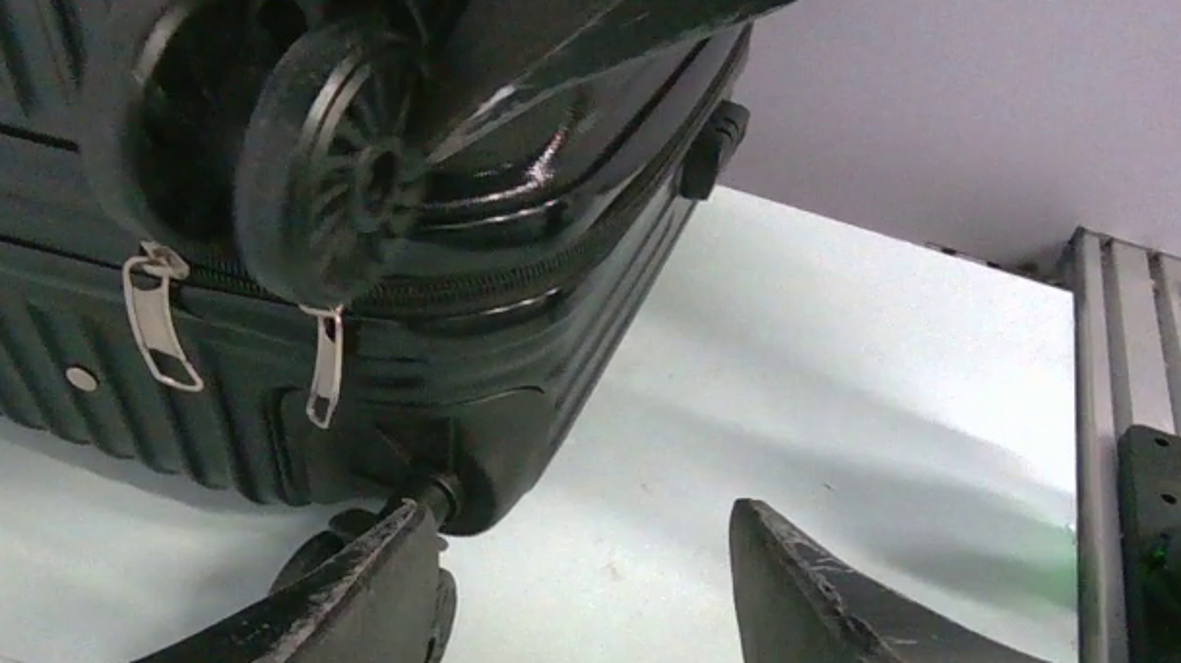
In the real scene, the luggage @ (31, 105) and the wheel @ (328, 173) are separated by 12 centimeters, point to point.
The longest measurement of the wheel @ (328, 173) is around 5 centimeters.
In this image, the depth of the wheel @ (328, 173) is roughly 13 centimeters.
